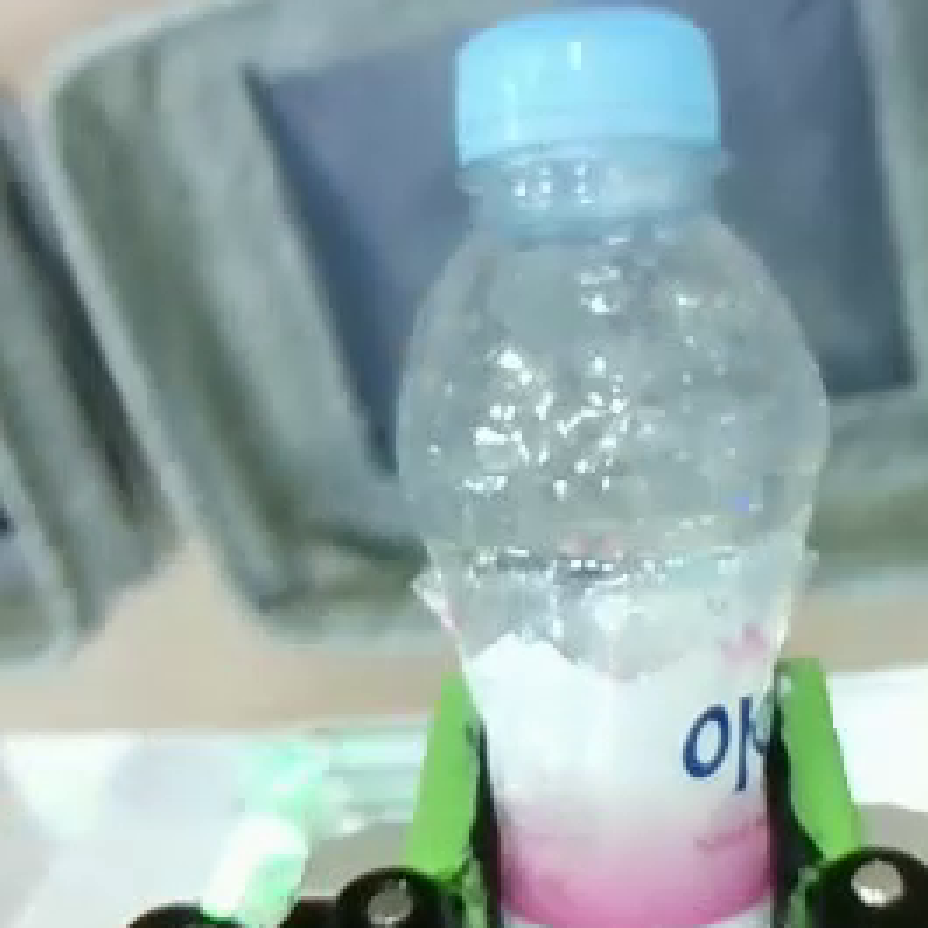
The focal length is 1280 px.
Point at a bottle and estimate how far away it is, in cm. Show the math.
Pixel: (614, 407)
Edge pixels: (425, 593), (793, 593)
Apparent size = 793 - 425 = 368 px
Physical size ≈ 3.7 cm
Depth = focal length · physical size / apparent size = 1280 · 3.7 / 368 = 12.9 cm
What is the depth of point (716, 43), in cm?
39.3
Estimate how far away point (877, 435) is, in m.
0.437
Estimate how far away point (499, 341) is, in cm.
12.5
